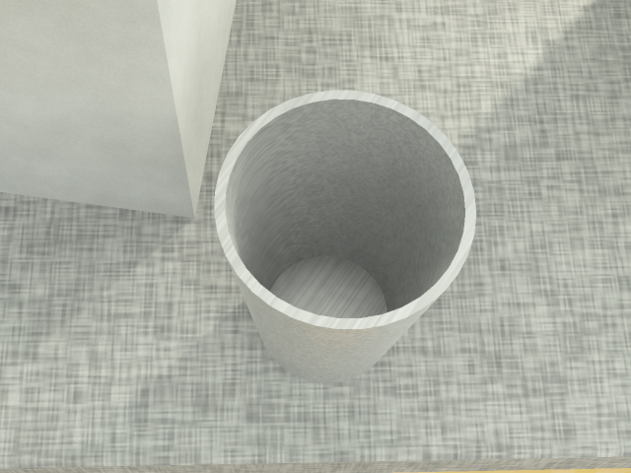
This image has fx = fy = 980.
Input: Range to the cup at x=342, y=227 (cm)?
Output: I'd say 34.7 centimetres.
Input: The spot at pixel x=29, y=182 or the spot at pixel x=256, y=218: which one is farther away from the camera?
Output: That's the spot at pixel x=29, y=182.
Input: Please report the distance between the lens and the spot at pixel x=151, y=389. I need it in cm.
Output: 34.9 centimetres from the camera.
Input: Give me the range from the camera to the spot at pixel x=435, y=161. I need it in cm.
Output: 28.5 centimetres, roughly.
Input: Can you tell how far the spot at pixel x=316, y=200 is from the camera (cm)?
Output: That's 33.1 centimetres.
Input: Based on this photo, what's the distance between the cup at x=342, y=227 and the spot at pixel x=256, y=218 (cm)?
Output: It's about 4.5 centimetres.
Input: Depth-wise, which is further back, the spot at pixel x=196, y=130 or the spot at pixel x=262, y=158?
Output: The spot at pixel x=196, y=130 is the more distant one.
